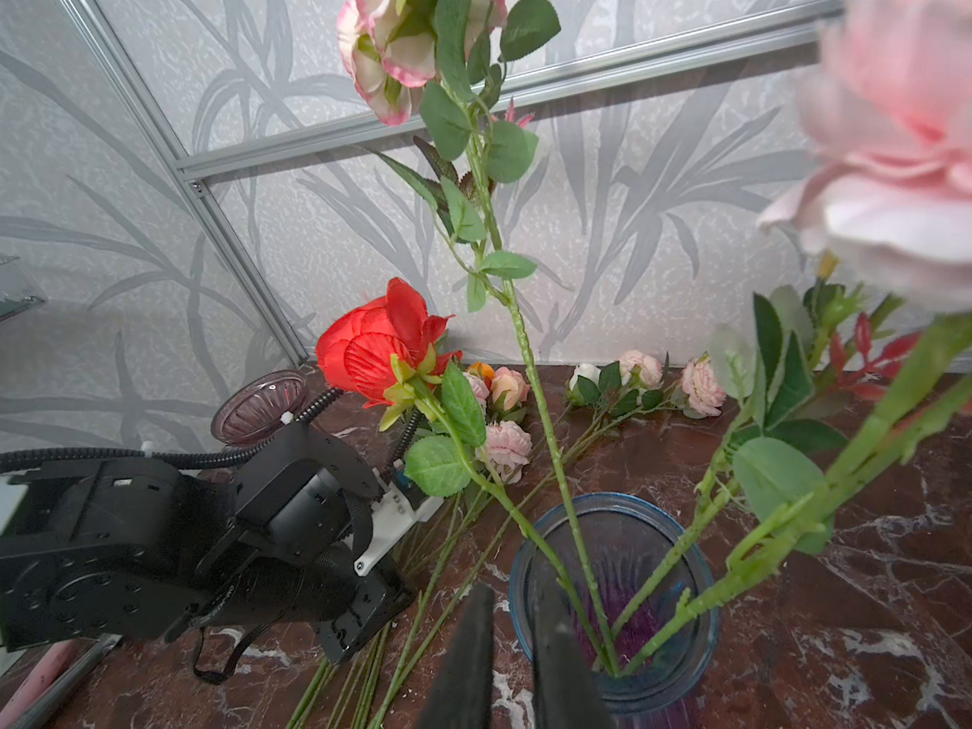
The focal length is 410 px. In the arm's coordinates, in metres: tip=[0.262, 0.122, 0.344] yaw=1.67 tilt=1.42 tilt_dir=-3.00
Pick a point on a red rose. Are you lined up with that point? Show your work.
Red rose: pixel (390, 327)
Going straight down, the gripper lands: below the picture
Offset right in the picture ≈ -0.066 m
Offset up in the picture ≈ 0.151 m
Picture right, in the arm's axes = (cos(yaw), sin(yaw)) = (cos(1.67), sin(1.67)) = (-0.099, 0.995)
Picture up, in the arm's axes = (-sin(yaw), cos(yaw)) = (-0.995, -0.099)
Move = offset right · picture right + offset up · picture up = -0.066 · (-0.099, 0.995) + 0.151 · (-0.995, -0.099) = (-0.144, -0.081) m
Goal = tip + move = (0.262, 0.122) + (-0.144, -0.081) = (0.118, 0.041) m
Distance to move = √((-0.144)² + (-0.081)²) = 0.165 m
Lined up (within 0.02 m)? 0.165 ≥ 0.02, so no
